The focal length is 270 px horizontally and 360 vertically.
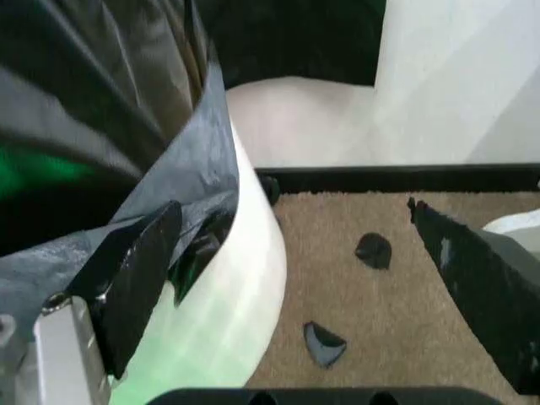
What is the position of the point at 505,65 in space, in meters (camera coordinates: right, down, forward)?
(0.369, -0.161, 0.419)

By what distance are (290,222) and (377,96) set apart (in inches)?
9.41

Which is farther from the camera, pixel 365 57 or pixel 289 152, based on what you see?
pixel 289 152

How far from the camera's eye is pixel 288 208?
0.586 metres

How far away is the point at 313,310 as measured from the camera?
18.37 inches

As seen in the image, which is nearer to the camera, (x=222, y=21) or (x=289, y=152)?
(x=222, y=21)

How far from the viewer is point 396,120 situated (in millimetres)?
493

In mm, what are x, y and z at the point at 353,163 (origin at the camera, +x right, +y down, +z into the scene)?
(175, -63, 556)

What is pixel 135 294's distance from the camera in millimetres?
80

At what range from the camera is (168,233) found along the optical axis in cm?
10.4

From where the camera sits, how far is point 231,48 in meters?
0.420

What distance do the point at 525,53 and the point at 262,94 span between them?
0.404 m

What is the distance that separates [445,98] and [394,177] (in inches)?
5.60

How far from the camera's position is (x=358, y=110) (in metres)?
0.492

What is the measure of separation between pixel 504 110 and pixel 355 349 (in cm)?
39.3

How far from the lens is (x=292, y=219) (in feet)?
1.872

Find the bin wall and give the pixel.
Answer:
(249, 278)
